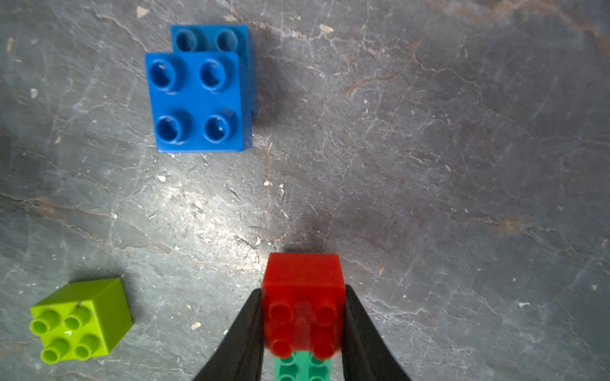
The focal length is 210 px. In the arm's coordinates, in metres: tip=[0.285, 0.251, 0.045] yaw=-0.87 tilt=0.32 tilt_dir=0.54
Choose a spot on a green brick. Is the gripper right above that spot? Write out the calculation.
Green brick: pixel (81, 322)
Spot straight below the gripper: (301, 306)
Error right in the image ≈ -0.109 m
Error up in the image ≈ -0.016 m
Image right, in the arm's axes = (cos(yaw), sin(yaw)) = (cos(-0.87), sin(-0.87)) = (0.645, -0.764)
Image up, in the arm's axes = (-sin(yaw), cos(yaw)) = (0.764, 0.645)
Move = error right × image right + error up × image up = -0.109 × (0.645, -0.764) + (-0.016) × (0.764, 0.645) = (-0.083, 0.073) m
New position = tip + move = (0.285, 0.251) + (-0.083, 0.073) = (0.202, 0.324) m
Distance to move = √((-0.083)² + 0.073²) = 0.111 m
Lined up (within 0.02 m)? 0.111 ≥ 0.02, so no
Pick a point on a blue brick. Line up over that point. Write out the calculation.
Blue brick: pixel (200, 83)
Spot straight below the gripper: (301, 306)
Error right in the image ≈ -0.035 m
Error up in the image ≈ 0.084 m
Image right, in the arm's axes = (cos(yaw), sin(yaw)) = (cos(-0.87), sin(-0.87)) = (0.645, -0.764)
Image up, in the arm's axes = (-sin(yaw), cos(yaw)) = (0.764, 0.645)
Move = error right × image right + error up × image up = -0.035 × (0.645, -0.764) + 0.084 × (0.764, 0.645) = (0.042, 0.081) m
New position = tip + move = (0.285, 0.251) + (0.042, 0.081) = (0.327, 0.332) m
Distance to move = √(0.042² + 0.081²) = 0.091 m
Lined up already (within 0.02 m)? 0.091 ≥ 0.02, so no
